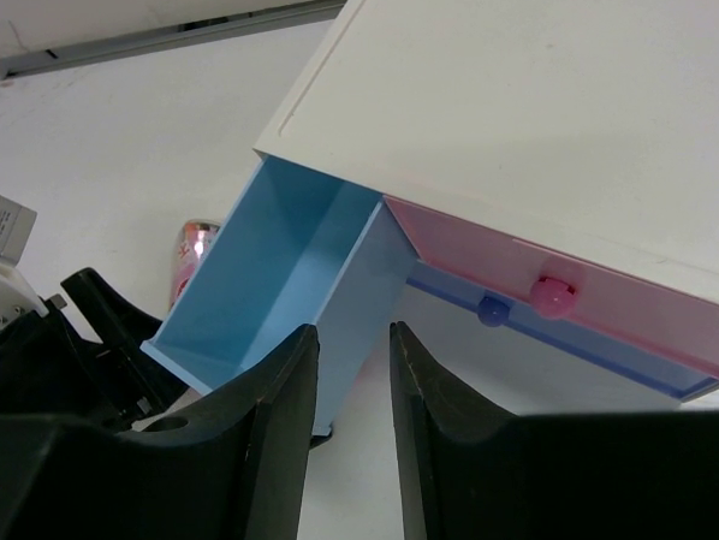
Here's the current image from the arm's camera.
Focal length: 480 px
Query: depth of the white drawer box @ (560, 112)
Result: About 7.3 inches.
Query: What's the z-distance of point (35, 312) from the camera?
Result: About 9.9 inches.
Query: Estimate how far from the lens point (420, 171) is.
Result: About 7.8 inches.
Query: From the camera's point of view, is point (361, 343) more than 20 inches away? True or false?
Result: False.
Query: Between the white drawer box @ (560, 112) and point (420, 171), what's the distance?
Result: About 2.3 inches.
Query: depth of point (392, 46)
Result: About 9.1 inches.
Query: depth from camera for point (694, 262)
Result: About 5.8 inches.
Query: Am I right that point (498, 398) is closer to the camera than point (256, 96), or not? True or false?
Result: True.
